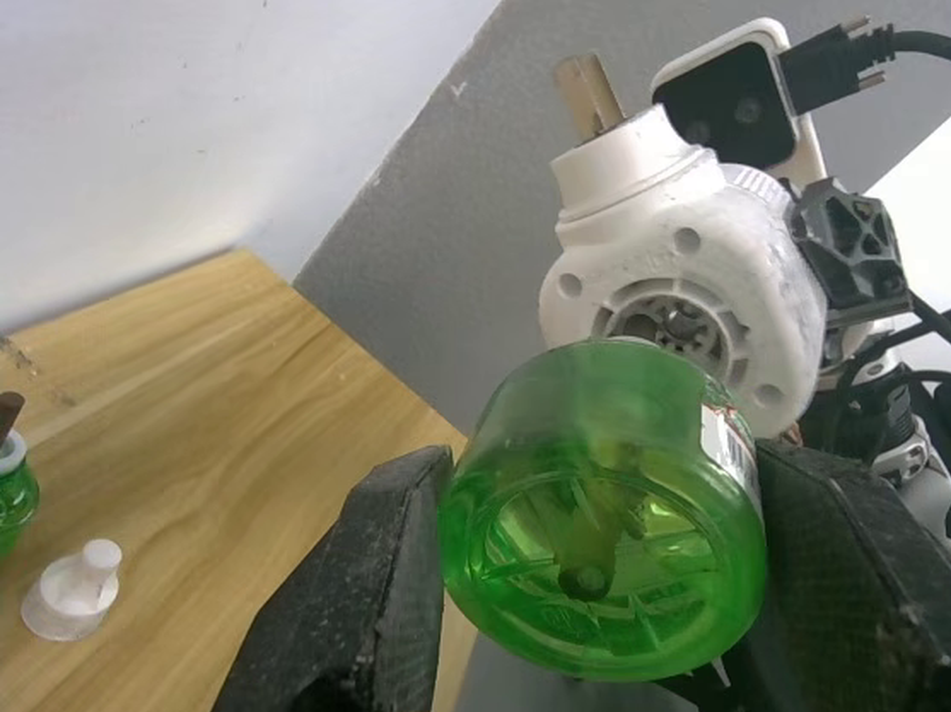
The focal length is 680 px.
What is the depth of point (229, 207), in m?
0.441
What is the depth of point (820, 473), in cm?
8.0
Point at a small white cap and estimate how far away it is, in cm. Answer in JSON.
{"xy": [70, 589], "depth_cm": 24.7}
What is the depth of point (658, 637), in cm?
9.2
